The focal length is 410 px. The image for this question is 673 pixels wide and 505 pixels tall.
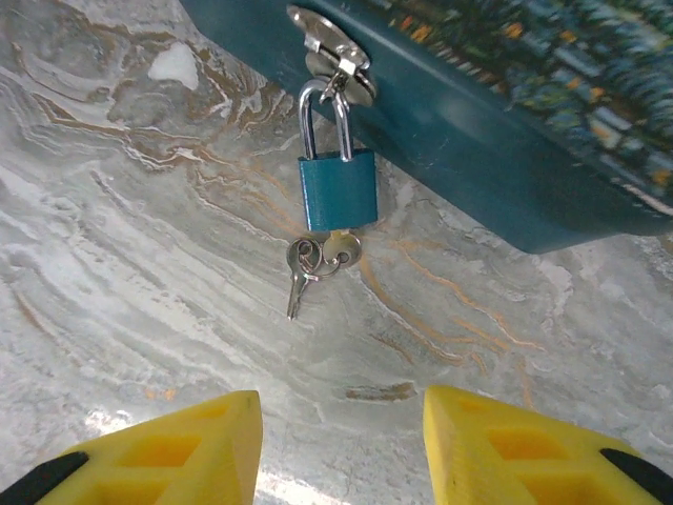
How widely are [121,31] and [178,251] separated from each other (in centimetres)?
9.6

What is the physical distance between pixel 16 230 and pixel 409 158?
0.509 feet

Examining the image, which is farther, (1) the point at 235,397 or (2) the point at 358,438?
(2) the point at 358,438

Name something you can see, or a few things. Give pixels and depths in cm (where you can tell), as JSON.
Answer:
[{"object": "marble table", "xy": [138, 233], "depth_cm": 15.7}, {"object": "hasp", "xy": [328, 51]}, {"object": "padlock", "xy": [337, 189], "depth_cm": 13.2}, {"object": "key", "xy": [344, 249], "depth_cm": 15.0}, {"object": "box", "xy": [473, 138]}]

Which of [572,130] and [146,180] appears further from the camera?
[146,180]

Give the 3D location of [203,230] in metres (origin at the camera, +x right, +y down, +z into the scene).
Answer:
(-0.051, -0.008, 0.156)

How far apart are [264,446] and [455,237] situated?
0.10m

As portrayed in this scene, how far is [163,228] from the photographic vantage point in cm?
15.7

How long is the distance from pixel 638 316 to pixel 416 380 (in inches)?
3.14

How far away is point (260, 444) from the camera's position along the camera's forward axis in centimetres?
9.4

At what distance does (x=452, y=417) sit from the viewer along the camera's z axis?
7.5 centimetres

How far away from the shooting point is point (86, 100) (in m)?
0.17

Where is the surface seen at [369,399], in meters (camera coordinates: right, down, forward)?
(0.011, 0.052, 0.145)

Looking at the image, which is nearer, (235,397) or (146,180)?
(235,397)

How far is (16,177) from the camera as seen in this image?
0.537 ft

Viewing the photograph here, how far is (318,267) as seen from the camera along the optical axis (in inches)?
5.92

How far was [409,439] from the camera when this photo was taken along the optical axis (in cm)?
14.2

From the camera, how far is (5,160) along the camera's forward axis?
16.5cm
